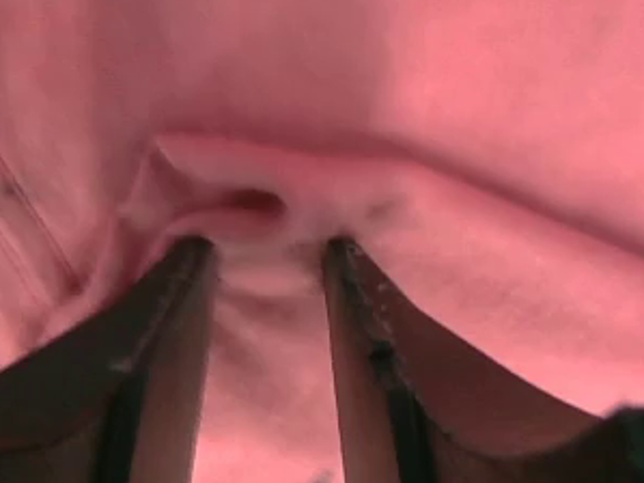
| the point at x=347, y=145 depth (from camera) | 13.7cm |
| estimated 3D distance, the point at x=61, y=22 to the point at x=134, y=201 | 3.2cm |
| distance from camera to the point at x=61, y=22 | 12.1cm |
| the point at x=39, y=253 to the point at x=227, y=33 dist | 4.9cm |
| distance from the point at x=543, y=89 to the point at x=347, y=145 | 3.3cm |
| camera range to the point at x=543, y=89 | 13.5cm |
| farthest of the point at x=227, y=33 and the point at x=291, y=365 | The point at x=291, y=365 |
